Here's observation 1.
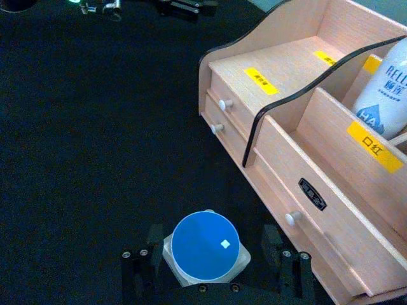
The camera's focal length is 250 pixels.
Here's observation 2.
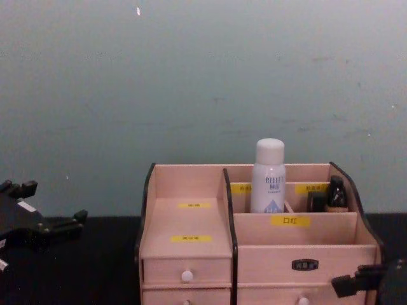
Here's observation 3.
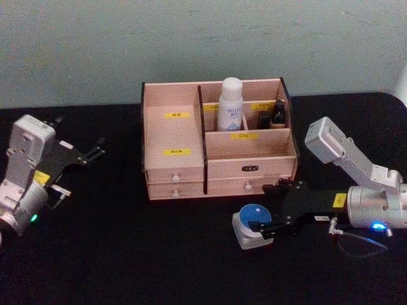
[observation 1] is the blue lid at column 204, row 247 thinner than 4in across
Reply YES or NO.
YES
